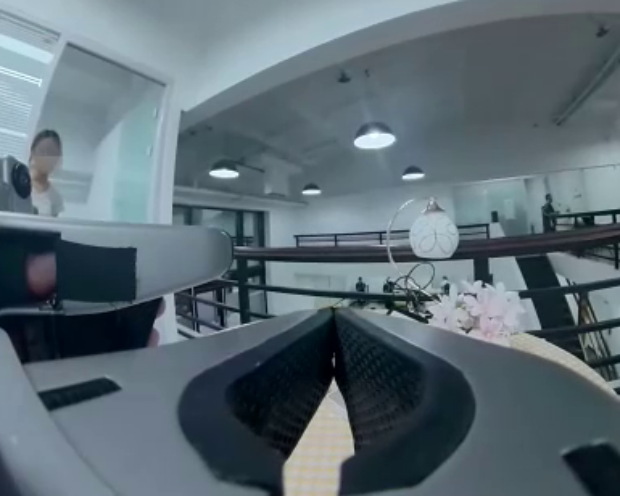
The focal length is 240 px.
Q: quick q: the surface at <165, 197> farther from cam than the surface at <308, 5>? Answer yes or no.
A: Yes
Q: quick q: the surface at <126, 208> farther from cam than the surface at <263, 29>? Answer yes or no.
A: Yes
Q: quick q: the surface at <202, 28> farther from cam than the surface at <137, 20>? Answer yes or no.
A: Yes
